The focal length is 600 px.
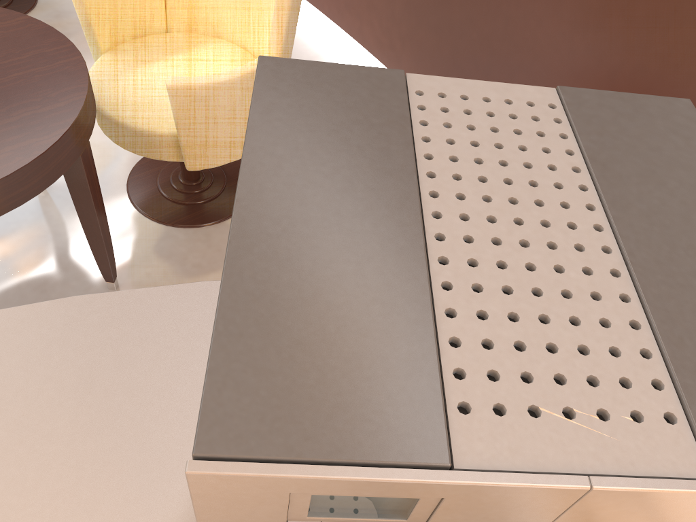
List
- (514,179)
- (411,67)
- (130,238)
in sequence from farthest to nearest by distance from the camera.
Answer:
1. (411,67)
2. (130,238)
3. (514,179)

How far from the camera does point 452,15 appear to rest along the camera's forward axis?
2341 millimetres

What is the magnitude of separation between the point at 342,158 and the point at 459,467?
6.2 inches

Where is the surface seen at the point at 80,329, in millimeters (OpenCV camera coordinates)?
(-269, 69, 606)

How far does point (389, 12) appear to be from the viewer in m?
2.66

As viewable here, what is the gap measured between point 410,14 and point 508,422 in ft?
8.51

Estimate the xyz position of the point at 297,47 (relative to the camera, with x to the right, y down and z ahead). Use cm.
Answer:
(-26, -108, 304)

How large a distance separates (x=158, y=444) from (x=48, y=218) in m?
1.84

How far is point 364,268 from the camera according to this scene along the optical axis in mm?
254

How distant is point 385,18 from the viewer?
8.88ft

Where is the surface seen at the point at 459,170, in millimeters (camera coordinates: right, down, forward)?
(56, -46, 306)

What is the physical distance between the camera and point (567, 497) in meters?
0.21

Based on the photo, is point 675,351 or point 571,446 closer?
point 571,446

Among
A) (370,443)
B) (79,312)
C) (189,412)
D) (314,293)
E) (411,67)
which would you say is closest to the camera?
(370,443)

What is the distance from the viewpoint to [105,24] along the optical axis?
78.1 inches

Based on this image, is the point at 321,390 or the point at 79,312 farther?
the point at 79,312

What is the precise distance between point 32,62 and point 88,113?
8.8 inches

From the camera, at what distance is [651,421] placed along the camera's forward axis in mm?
225

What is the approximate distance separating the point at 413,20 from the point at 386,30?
8.3 inches

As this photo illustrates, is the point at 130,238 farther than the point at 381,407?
Yes

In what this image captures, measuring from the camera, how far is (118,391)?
1.86 ft

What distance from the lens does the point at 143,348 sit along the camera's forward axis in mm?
600

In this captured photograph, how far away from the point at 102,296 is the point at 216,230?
157cm
